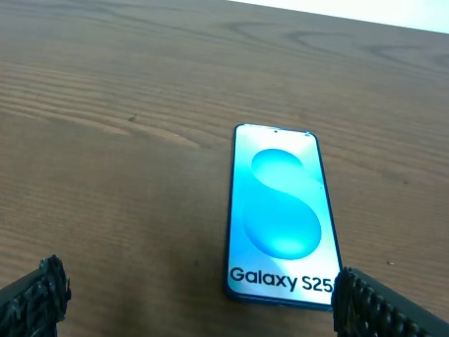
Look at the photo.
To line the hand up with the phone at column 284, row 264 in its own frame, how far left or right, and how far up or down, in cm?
right 5.3, then down 6.8
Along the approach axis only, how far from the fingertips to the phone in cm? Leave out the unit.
8.4
